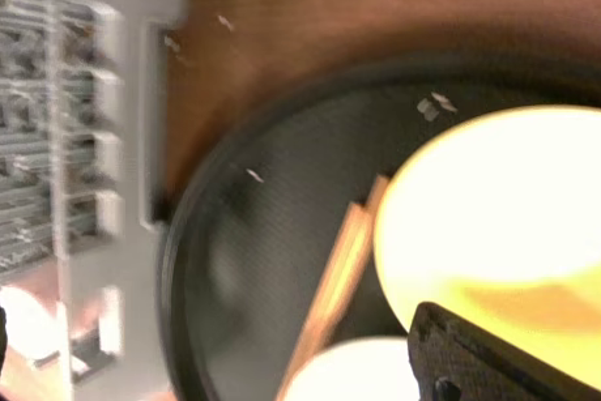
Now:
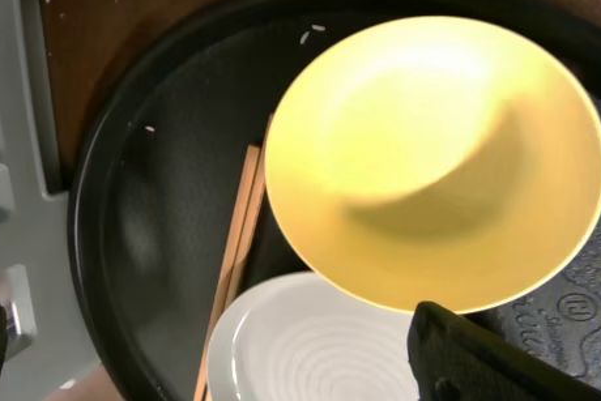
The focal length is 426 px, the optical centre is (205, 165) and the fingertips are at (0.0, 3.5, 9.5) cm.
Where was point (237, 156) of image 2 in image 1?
[337, 210]
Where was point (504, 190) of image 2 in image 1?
out of view
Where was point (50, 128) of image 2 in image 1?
[155, 161]
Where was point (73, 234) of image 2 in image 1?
[163, 265]
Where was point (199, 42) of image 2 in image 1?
[314, 98]
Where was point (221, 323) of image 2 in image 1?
[301, 375]
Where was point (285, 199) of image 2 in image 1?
[393, 263]
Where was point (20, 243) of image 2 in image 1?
[118, 266]
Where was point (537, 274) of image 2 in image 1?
out of view
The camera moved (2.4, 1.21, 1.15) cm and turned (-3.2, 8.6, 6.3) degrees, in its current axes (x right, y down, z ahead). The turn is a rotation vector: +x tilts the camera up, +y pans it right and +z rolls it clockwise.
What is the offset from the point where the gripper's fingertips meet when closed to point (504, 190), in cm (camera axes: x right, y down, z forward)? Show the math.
In image 1: out of view, so can't triangulate
Estimated depth: about 18.6 cm
Right of the camera: about 13.3 cm
Down from the camera: about 1.1 cm
From the fingertips = (right, down, depth) - fingertips = (13.3, 1.1, 18.6) - (0.0, 3.5, 9.5) = (13.3, -2.4, 9.1) cm
Would closing now pinch that exact spot? no
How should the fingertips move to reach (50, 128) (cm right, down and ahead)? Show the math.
In image 1: (155, 161)
Lens distortion: small
Without the rotation = (155, 161) rotated by (3.2, -8.6, -6.3) degrees = (87, 146)
Parallax in x = 87 - 50 = 37 px
Pixels from centre = 87 - 205 = -118 px
Depth = (focal length * move right - pixels from centre * move ahead) / parallax = (426 * 2.4 - (-118) * 1.15) / 37 = (1022.4 - (-135.7)) / 37 = 1158.1 / 37 = 31.3 cm
Right of the camera = (x - centre x) * depth / focal length = (50 - 205) * 31.3 / 426 = -11.4 cm
Down from the camera = (y - centre y) * depth / focal length = (128 - 165) * 31.3 / 426 = -2.7 cm
From the fingertips = (right, down, depth) - fingertips = (-11.4, -2.7, 31.3) - (0.0, 3.5, 9.5) = (-11.4, -6.2, 21.8) cm
Would closing now pinch that exact spot? no
